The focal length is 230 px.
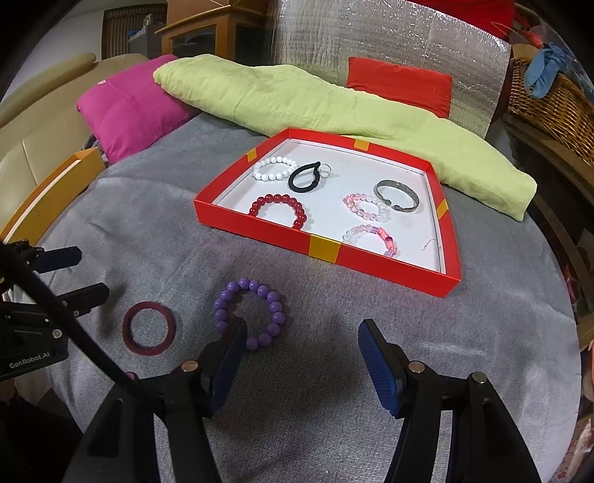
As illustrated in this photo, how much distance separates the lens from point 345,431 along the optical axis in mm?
115

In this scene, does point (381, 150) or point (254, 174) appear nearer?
point (254, 174)

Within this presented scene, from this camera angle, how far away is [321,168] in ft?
1.005

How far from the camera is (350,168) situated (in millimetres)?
316

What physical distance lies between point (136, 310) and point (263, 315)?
0.371 ft

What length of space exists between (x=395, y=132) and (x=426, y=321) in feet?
1.099

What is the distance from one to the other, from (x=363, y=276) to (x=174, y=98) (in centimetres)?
56.2

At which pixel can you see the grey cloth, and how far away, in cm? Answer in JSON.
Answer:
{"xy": [483, 353], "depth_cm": 14.6}

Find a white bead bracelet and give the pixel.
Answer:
(274, 168)

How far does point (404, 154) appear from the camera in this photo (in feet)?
1.076

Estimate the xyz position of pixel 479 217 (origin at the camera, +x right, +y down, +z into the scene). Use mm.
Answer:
(299, -74, 292)

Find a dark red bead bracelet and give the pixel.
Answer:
(278,209)

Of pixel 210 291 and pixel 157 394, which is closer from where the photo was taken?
pixel 157 394

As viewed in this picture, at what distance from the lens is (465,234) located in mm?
253

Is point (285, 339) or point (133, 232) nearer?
point (285, 339)

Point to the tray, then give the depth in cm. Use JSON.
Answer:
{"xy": [394, 265], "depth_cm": 17.4}

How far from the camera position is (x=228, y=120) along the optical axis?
388 mm

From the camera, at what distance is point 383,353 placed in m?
0.085

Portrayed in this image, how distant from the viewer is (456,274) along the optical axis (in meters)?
0.172

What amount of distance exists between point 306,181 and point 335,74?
80.3 centimetres

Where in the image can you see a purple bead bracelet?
(250, 313)

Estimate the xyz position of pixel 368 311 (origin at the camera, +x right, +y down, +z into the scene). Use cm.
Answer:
(5.4, 3.9, 17.2)

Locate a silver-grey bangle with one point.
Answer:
(397,195)
